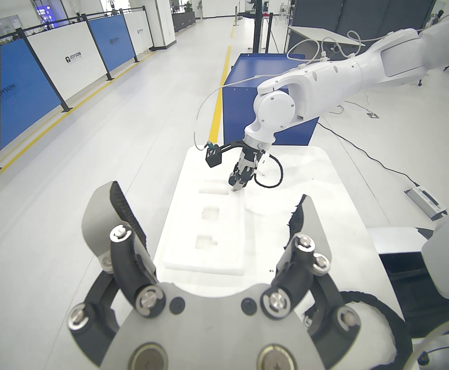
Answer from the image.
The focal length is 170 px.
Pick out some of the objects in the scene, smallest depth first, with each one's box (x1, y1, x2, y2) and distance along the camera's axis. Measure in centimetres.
1. white folding table: [154, 146, 402, 370]; 40.2 cm
2. white foam tray: [163, 179, 245, 276]; 47.4 cm
3. blue box: [222, 53, 319, 145]; 73.2 cm
4. white folding table: [287, 26, 359, 59]; 207.8 cm
5. white barrier panel: [28, 22, 106, 100]; 256.9 cm
6. blue barrier panel: [89, 15, 134, 71]; 336.6 cm
7. white barrier panel: [124, 11, 153, 55]; 410.5 cm
8. green potted plant: [184, 1, 193, 13]; 540.9 cm

